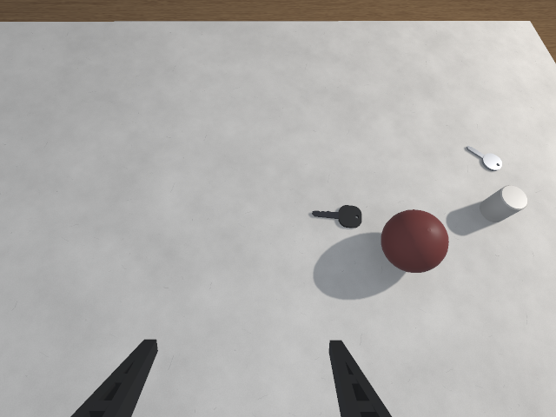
In the left-right direction, how far is the cylinder at [503, 203] from the fingers in inches?
=> 10 inches to the right.
Follow the gripper's pointing line: does it get within 2 inches of the key at [343, 215]? True or false?
=> False.
For alignment with the key at [487, 159], what lateral step should the arm take in inches?
=> 11 inches to the right.
Move the end effector until it points at point [8, 397] — how far in each direction, sideways and vertical in inches?
=> 9 inches to the left / 6 inches down.
For the ball at [414, 241], what's the left/right correction for the gripper in inches?
=> 6 inches to the right.
from the fingertips, is point [226, 407] under 21 inches away
True or false?
=> True.
